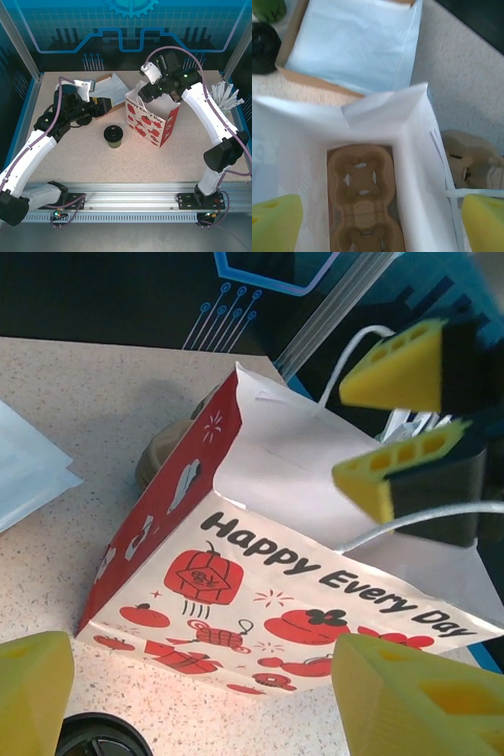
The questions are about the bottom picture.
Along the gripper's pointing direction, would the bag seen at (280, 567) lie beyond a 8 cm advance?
Yes
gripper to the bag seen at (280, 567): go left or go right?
Right
